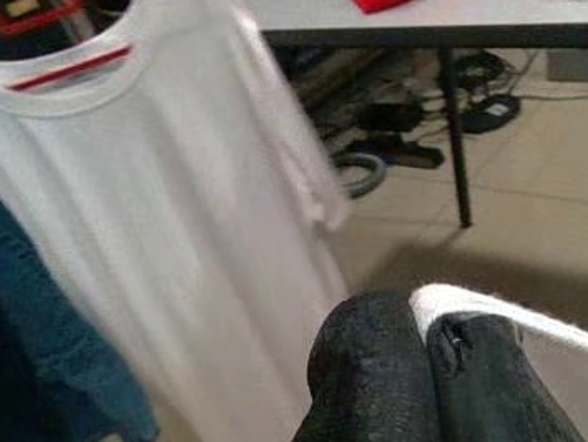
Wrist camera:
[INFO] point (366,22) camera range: 640 mm
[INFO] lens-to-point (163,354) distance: 761 mm
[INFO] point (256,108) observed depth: 681 mm
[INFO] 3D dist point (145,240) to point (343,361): 650 mm
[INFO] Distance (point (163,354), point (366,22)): 419 mm
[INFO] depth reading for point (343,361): 73 mm
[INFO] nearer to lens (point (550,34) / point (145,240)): point (550,34)
